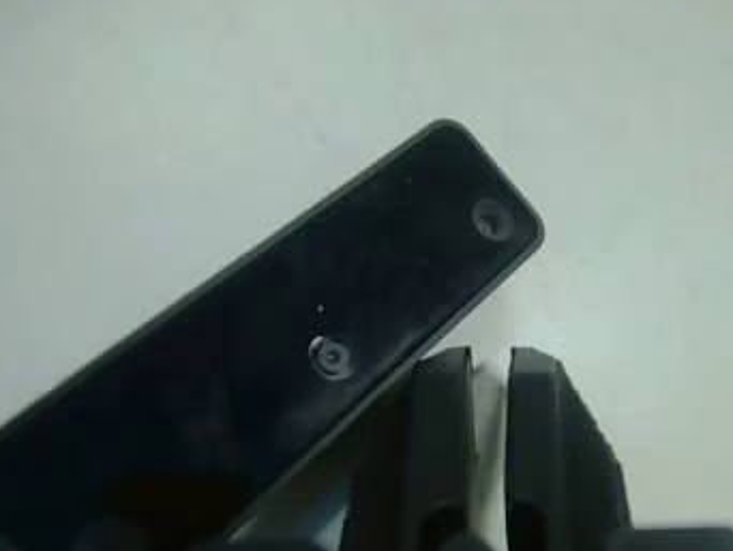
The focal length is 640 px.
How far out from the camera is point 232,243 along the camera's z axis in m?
0.113

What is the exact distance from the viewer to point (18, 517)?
0.271 ft

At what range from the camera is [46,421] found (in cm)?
8.7

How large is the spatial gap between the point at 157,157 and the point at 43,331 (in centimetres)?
3.2

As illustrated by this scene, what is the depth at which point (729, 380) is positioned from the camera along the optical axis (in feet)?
0.416

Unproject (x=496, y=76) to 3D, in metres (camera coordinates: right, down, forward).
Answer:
(0.027, -0.041, 0.138)

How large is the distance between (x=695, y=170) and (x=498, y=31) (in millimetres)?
54

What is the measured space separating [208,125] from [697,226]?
4.04 inches

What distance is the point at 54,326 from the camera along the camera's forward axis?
10.2cm

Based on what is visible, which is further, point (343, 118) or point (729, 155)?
point (729, 155)

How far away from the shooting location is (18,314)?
0.102 metres

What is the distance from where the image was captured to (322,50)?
0.129 meters

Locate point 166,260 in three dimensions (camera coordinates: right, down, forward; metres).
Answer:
(-0.031, -0.002, 0.109)

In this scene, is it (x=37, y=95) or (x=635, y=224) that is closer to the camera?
(x=37, y=95)

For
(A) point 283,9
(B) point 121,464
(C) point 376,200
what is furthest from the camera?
(A) point 283,9

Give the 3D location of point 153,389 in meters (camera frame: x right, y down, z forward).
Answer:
(-0.028, 0.016, 0.091)

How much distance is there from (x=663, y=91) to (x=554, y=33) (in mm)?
30

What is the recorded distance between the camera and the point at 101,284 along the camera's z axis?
10.6 cm

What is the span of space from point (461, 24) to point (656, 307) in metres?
0.071

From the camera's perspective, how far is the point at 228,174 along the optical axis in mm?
116

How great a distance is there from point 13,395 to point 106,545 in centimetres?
2.8

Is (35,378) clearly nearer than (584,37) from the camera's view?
Yes

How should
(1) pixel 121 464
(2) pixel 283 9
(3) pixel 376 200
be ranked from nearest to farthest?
(1) pixel 121 464, (3) pixel 376 200, (2) pixel 283 9
